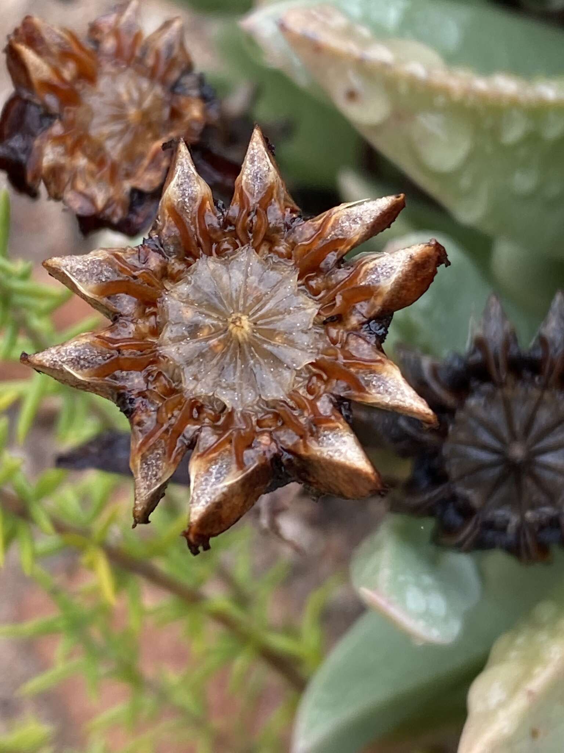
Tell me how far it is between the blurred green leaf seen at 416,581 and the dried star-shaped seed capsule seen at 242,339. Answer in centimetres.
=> 3.5
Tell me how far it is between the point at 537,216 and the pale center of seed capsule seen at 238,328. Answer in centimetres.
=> 4.6
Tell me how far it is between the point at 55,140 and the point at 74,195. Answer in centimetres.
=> 0.5
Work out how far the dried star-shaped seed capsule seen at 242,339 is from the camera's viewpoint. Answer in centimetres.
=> 9.4
